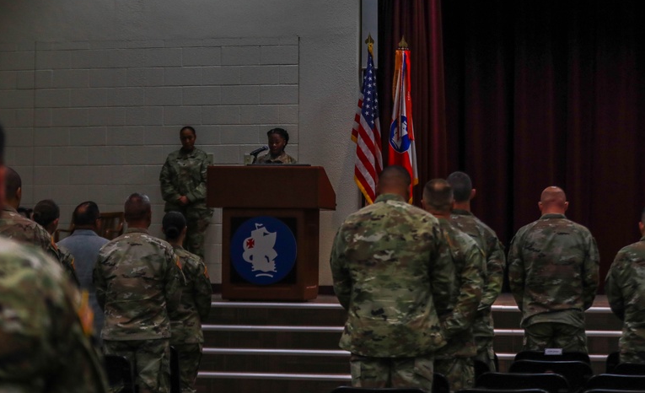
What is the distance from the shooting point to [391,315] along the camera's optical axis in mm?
4577

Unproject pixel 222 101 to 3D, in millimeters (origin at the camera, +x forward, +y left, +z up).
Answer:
(10439, 1098, 1038)

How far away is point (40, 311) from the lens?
164 cm

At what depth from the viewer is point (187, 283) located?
609 cm

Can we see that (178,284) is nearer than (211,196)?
Yes

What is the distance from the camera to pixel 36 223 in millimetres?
4697

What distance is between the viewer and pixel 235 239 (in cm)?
834

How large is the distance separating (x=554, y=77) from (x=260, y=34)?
10.8 feet

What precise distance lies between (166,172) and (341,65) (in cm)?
221

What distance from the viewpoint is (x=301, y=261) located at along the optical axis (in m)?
8.29

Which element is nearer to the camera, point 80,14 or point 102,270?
point 102,270

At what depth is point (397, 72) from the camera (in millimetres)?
9636

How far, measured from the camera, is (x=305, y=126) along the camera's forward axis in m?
10.2

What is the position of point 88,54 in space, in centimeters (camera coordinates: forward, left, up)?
(1078, 264, 160)

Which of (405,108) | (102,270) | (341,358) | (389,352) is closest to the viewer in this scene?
(389,352)

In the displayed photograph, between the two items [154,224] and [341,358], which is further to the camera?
[154,224]

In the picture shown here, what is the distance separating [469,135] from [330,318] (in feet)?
11.5

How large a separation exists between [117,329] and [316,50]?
545 centimetres

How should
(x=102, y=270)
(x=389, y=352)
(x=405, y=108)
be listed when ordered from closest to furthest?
(x=389, y=352) < (x=102, y=270) < (x=405, y=108)

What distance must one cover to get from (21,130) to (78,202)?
109cm

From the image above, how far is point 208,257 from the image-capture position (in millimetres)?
10433

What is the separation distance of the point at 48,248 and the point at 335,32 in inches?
240

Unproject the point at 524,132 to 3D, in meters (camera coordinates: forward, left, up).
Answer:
(10.60, -2.25, 0.71)
